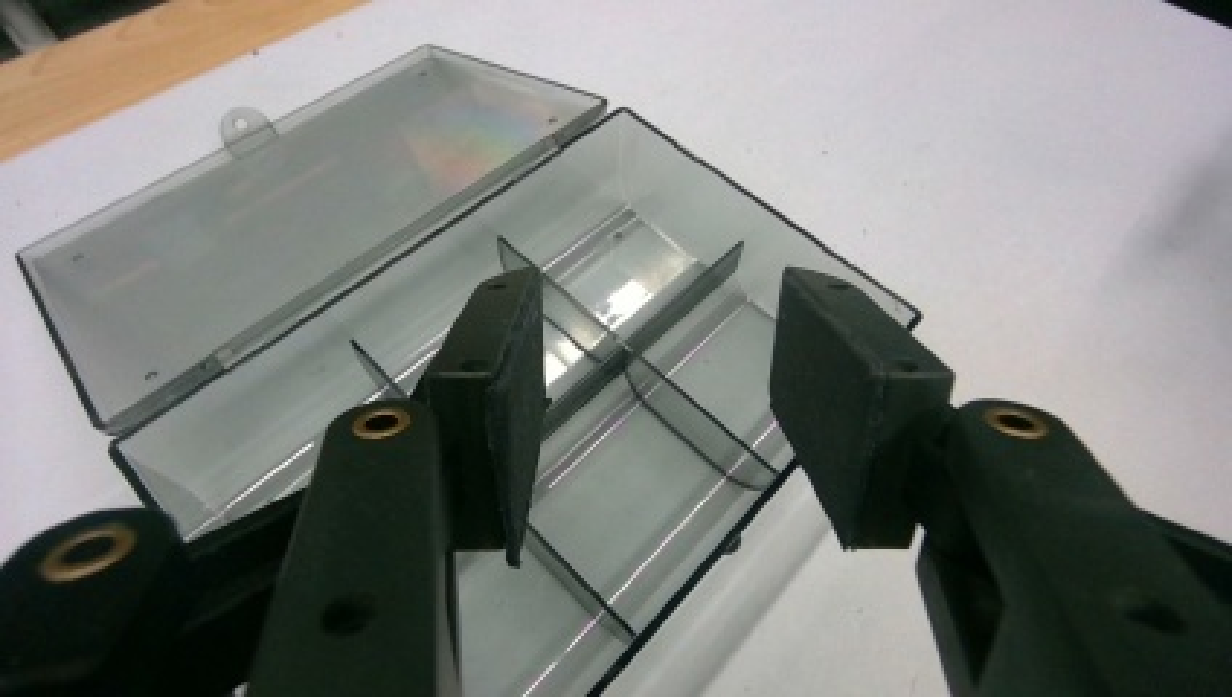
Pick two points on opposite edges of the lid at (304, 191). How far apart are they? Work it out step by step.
Real size ≈ 20.8 cm
Endpoints: (61, 353), (491, 67)
Size in the image = √((491 − 61)² + (353 − 67)²) = 516 px
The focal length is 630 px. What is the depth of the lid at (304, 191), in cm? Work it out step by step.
Distance from the camera = focal length × real size / size in the image = 630 × 20.8 / 516 = 25.4 cm
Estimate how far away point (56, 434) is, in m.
0.201
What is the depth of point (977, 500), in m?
0.068
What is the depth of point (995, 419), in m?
0.075
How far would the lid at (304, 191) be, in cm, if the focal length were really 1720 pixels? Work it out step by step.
Distance from the camera = focal length × real size / size in the image = 1720 × 20.8 / 516 = 69.3 cm
